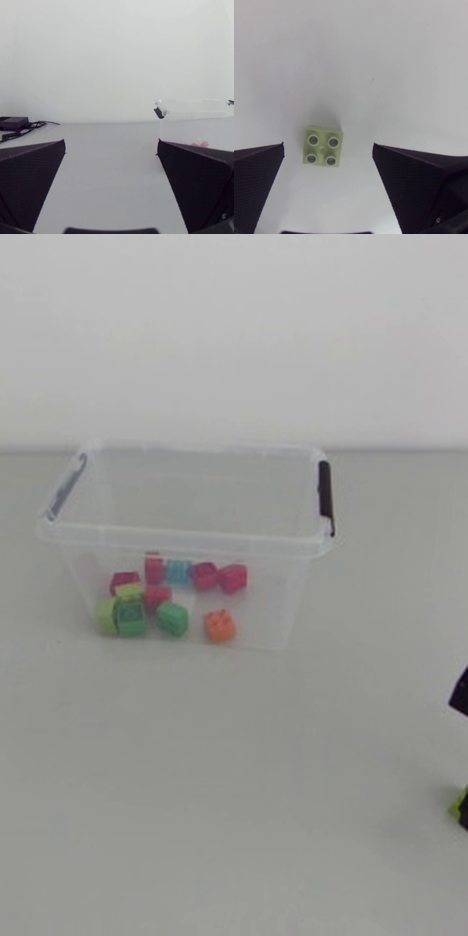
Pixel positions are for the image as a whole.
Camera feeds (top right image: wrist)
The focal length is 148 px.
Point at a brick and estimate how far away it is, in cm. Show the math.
Position in the image: (323, 147)
Endpoints: (304, 144), (341, 148)
Size in pixels = √((341 - 304)² + (148 - 144)²) = 37 px
Actual size ≈ 3.1 cm
Depth = focal length · actual size / size in pixels = 148 · 3.1 / 37 = 12.4 cm
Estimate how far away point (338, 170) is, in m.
0.142
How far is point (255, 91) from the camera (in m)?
0.135
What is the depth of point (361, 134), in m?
0.140
